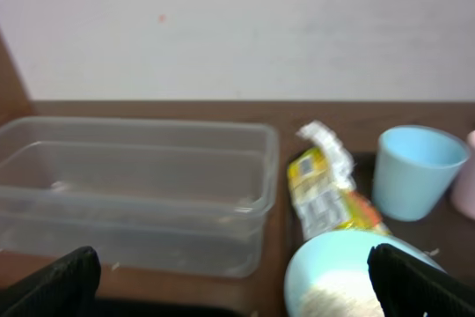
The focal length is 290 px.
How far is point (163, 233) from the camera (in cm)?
24.2
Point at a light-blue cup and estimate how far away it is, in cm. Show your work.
Position in the image: (423, 154)
Edge pixels: (413, 220), (427, 127)
Apparent size = √((427 − 413)² + (220 − 127)²) = 94 px
True size ≈ 10.2 cm
Depth = focal length × true size ÷ apparent size = 290 × 10.2 ÷ 94 = 31.5 cm
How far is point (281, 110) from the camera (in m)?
0.570
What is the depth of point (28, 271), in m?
0.282
